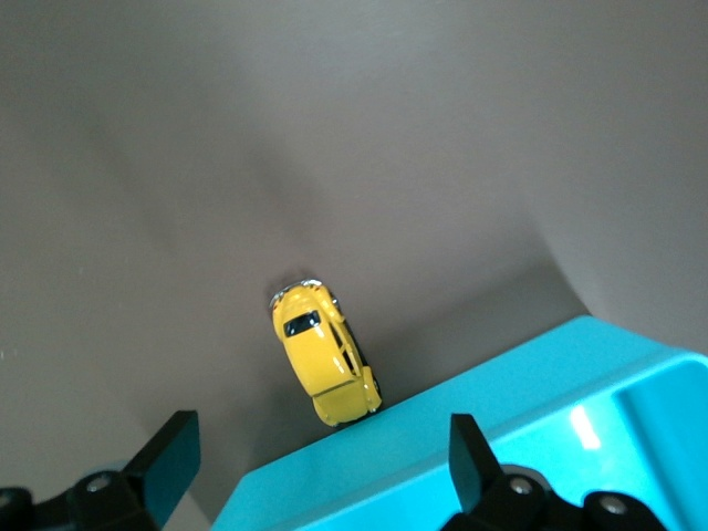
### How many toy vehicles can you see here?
Just one.

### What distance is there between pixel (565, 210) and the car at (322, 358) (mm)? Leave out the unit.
195

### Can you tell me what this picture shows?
A small yellow toy car sits on a plain greyish surface beside a shiny bright blue plastic object, with two black gripper fingers at the bottom edge.

